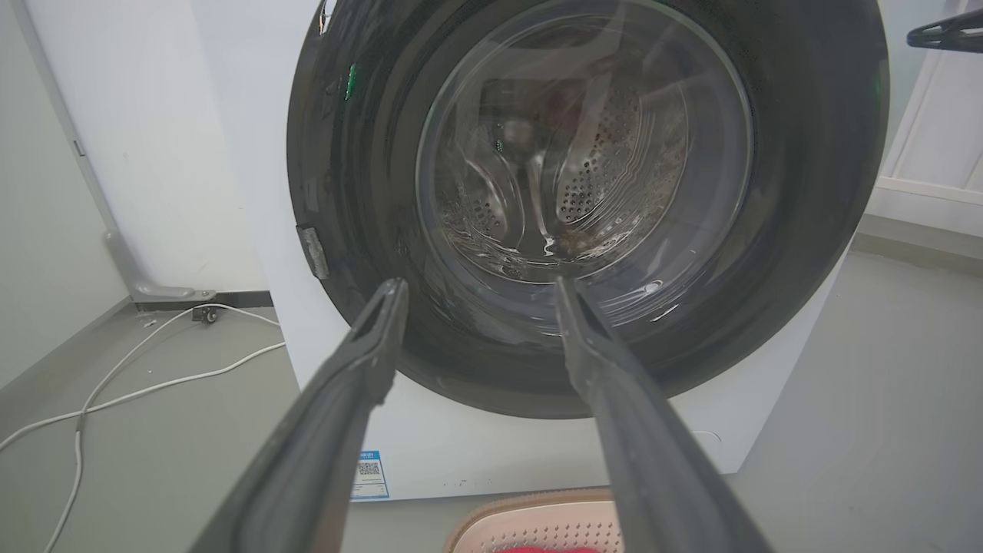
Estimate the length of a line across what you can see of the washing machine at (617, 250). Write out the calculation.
True size ≈ 53.5 cm
Endpoints: (259, 250), (844, 250)
Size in pixels = 844 - 259 = 585 px
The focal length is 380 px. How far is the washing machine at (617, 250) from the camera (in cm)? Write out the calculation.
Depth = focal length * true size / size in pixels = 380 * 53.5 / 585 = 34.8 cm
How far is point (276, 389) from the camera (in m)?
0.780
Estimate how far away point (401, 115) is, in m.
0.293
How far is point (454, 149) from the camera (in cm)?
34.4
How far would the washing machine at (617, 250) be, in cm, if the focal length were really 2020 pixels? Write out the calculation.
Depth = focal length * true size / size in pixels = 2020 * 53.5 / 585 = 184.7 cm
